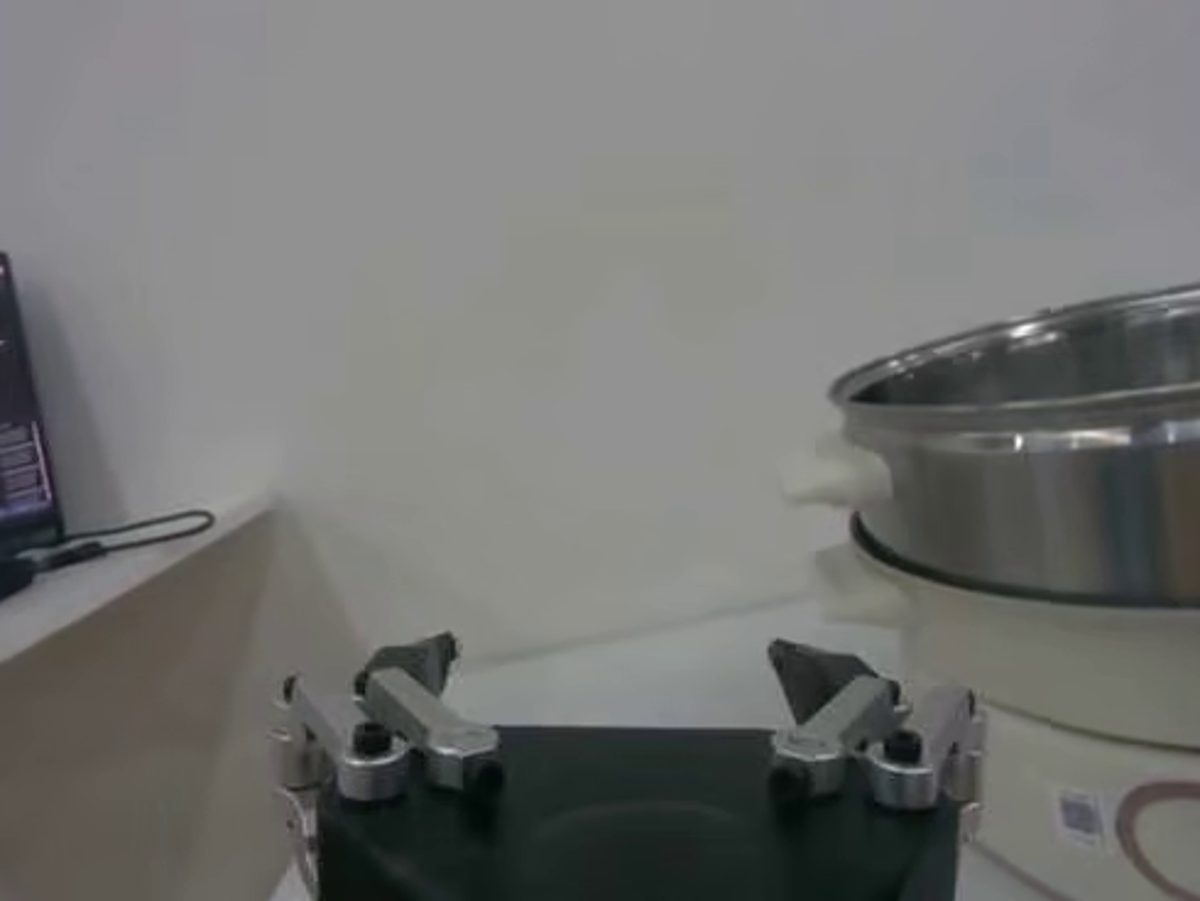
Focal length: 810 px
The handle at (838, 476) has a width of 2 in.
